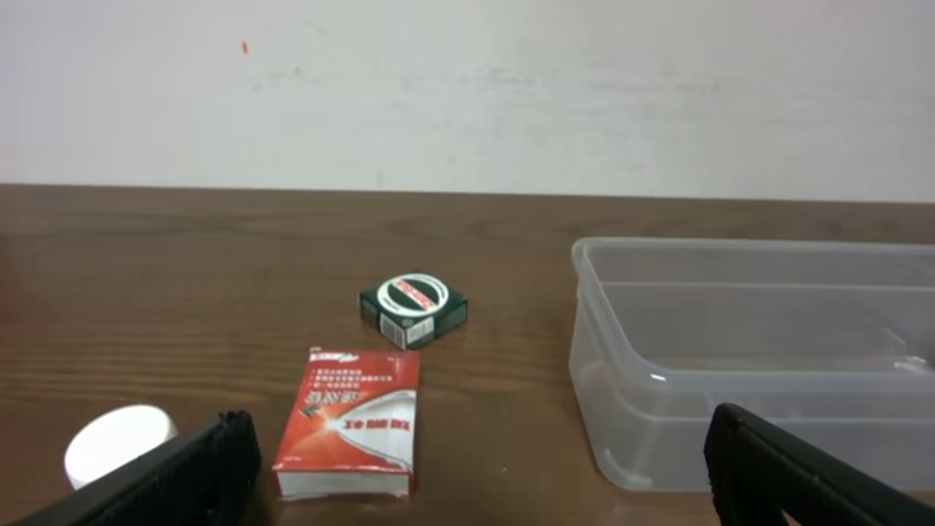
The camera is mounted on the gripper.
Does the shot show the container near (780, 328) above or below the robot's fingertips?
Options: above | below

above

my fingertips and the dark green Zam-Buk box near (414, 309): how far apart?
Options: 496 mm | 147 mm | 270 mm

270 mm

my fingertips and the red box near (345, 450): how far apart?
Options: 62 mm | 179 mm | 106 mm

179 mm

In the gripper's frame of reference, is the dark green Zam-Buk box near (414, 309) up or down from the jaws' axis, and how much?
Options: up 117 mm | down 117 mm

down 117 mm

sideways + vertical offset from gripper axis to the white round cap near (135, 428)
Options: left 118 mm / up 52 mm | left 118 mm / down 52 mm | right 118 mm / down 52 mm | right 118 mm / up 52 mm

left 118 mm / down 52 mm

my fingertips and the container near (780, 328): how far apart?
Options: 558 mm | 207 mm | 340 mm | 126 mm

340 mm

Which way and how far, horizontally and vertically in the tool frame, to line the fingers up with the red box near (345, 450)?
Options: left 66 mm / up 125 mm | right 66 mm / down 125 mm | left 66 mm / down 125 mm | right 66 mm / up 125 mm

left 66 mm / down 125 mm

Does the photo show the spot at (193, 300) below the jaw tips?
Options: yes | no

no

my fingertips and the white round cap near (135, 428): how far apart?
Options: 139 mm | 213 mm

139 mm

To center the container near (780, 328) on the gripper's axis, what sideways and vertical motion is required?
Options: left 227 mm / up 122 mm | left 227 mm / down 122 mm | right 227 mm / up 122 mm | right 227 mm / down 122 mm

right 227 mm / down 122 mm

